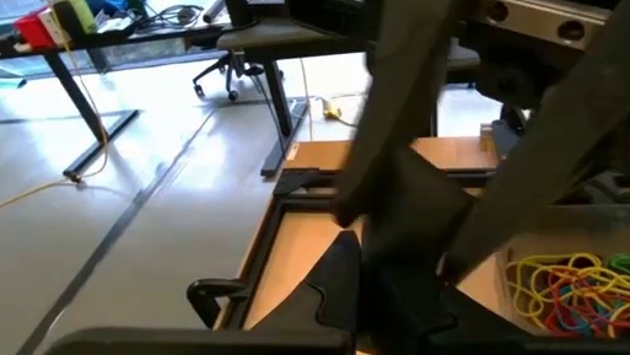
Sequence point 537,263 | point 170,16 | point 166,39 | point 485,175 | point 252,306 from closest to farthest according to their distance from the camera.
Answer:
point 537,263
point 252,306
point 485,175
point 166,39
point 170,16

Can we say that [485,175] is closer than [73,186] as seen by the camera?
Yes

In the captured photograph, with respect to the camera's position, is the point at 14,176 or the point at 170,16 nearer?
the point at 170,16

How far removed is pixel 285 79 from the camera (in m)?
2.87

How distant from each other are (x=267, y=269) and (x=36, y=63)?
180.64 inches

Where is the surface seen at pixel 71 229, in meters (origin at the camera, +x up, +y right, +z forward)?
(-0.272, -1.283, 2.073)

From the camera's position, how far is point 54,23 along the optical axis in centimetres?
180.5

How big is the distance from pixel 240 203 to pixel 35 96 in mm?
2955

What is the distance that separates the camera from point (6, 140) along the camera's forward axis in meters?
3.07

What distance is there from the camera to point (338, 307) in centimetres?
6.5

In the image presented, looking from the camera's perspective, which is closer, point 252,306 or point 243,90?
point 252,306

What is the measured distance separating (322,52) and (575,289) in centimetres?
58.4

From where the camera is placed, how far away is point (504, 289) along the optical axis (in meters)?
0.42

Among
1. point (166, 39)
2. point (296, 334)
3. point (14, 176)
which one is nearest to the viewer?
point (296, 334)

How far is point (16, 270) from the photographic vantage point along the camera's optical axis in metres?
1.90

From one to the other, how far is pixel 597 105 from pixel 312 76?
9.261 feet

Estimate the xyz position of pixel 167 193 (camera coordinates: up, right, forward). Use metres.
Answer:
(-0.088, -0.810, 2.175)

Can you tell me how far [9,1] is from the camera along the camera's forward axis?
3.63 metres

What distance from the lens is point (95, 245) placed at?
194.2cm

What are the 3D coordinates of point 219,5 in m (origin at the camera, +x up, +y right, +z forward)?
(0.744, -0.415, 1.720)

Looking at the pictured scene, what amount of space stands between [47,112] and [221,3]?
97.58 inches

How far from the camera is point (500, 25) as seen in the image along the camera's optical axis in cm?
11.7

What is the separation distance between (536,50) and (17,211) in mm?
2836
